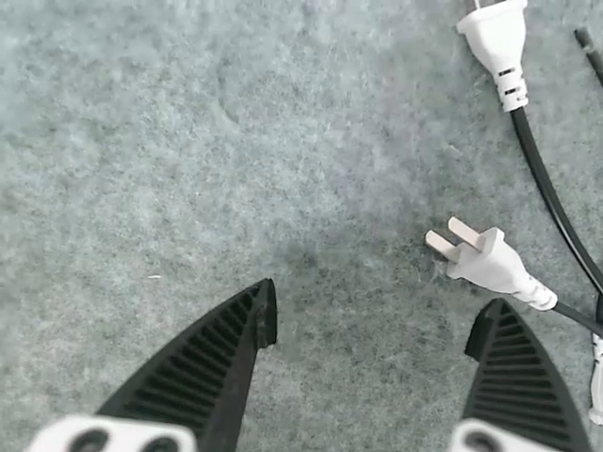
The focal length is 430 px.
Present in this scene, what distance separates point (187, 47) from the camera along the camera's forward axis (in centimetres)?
15.3

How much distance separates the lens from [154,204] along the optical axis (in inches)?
6.00

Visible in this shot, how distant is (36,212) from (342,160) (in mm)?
110

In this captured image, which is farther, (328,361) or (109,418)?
(328,361)

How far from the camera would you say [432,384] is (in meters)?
0.17

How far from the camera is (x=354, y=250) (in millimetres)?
165

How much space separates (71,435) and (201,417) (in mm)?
23

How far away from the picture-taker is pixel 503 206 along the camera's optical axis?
0.579 feet

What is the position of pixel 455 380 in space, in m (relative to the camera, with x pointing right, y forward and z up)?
(0.064, 0.175, -0.065)

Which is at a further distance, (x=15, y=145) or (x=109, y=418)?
(x=15, y=145)

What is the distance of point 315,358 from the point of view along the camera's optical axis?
0.538 feet

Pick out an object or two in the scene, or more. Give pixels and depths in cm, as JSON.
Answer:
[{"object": "white two-prong plug", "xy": [485, 259], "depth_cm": 15.3}]

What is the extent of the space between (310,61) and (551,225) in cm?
12.1

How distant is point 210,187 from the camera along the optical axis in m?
0.16

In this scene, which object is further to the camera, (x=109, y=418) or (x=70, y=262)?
(x=70, y=262)

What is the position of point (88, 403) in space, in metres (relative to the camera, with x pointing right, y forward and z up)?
(-0.074, 0.151, -0.064)

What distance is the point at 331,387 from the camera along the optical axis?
0.17 m

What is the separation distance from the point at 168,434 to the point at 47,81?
12.8 centimetres
